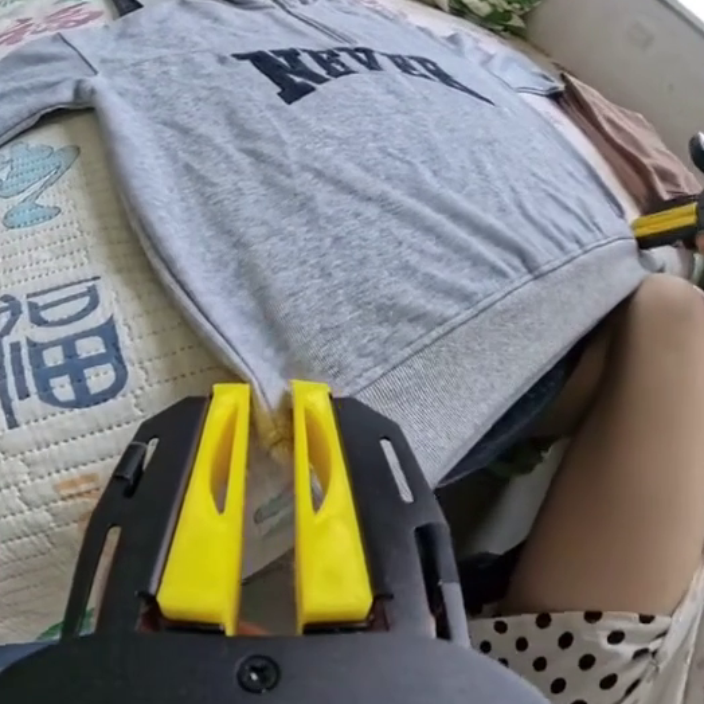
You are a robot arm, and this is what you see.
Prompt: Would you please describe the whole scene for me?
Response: A gray garment with dark lettering is spread out on a quilted, patterned cover. A black gripper with yellow fingers is at its near corner, and another yellow and black tool is at the right edge. A person's bare leg and some white polka-dot fabric can be seen at the lower right.

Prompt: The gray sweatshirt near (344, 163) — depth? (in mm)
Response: About 354 mm.

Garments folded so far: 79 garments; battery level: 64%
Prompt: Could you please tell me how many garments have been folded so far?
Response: So far, 79 garments have been folded.

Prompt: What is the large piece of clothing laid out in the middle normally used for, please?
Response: Wearing on the upper body

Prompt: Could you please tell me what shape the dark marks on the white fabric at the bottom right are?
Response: Round dots

